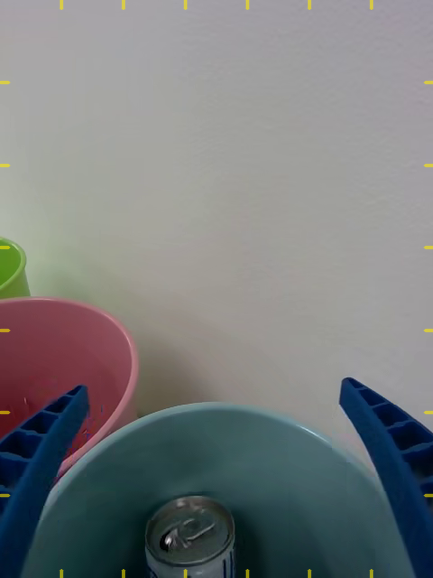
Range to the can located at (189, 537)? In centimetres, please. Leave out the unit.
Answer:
19.8
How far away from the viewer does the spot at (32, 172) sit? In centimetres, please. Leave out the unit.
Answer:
38.3
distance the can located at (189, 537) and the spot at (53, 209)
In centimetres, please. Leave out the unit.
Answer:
33.9
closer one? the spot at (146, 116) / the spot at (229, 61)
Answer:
spot at (229, 61)
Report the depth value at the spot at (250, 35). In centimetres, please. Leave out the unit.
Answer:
22.9
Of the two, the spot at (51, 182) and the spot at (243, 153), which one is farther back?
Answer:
spot at (51, 182)
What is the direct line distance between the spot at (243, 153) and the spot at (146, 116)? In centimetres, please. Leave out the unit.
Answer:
9.1
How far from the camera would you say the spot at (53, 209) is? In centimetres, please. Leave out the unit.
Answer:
38.8
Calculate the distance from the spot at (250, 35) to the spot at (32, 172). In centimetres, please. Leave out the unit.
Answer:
27.1
